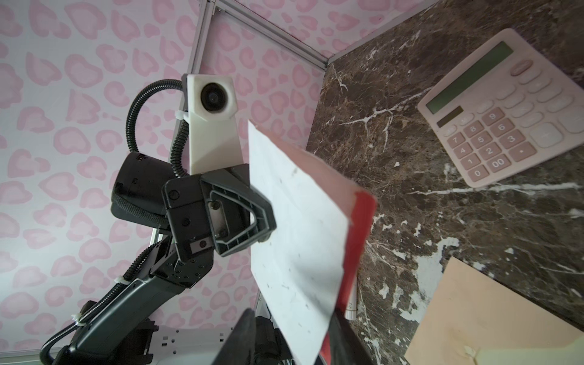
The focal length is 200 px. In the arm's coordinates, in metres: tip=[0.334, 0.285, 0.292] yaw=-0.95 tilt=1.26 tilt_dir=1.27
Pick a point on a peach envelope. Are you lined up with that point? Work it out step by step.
Peach envelope: pixel (493, 315)
Where the gripper would land if it went straight down: (313, 298)
Offset right in the picture: about -0.032 m (measured parallel to the ground, though from here the point appears right of the landing spot)
Offset up in the picture: about -0.033 m
Picture right, in the arm's axes = (cos(yaw), sin(yaw)) = (cos(-0.95), sin(-0.95)) = (0.582, -0.813)
Picture up, in the arm's axes = (-sin(yaw), cos(yaw)) = (0.813, 0.582)
Move = offset right * picture right + offset up * picture up = -0.032 * (0.582, -0.813) + (-0.033) * (0.813, 0.582) = (-0.045, 0.007) m
Target = tip + move = (0.334, 0.285) + (-0.045, 0.007) = (0.289, 0.292) m
Length of the move = sqrt((-0.045)^2 + 0.007^2) = 0.046 m
Lined up (within 0.02 m)? 0.046 >= 0.02, so no
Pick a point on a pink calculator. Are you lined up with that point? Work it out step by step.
Pink calculator: pixel (505, 110)
Where the gripper would land if it went straight down: (313, 298)
Offset right in the picture: about 0.047 m
Offset up in the picture: about 0.178 m
Picture right, in the arm's axes = (cos(yaw), sin(yaw)) = (cos(-0.95), sin(-0.95)) = (0.582, -0.813)
Picture up, in the arm's axes = (-sin(yaw), cos(yaw)) = (0.813, 0.582)
Move = offset right * picture right + offset up * picture up = 0.047 * (0.582, -0.813) + 0.178 * (0.813, 0.582) = (0.172, 0.065) m
Target = tip + move = (0.334, 0.285) + (0.172, 0.065) = (0.506, 0.350) m
Length of the move = sqrt(0.172^2 + 0.065^2) = 0.184 m
Lined up (within 0.02 m)? 0.184 >= 0.02, so no
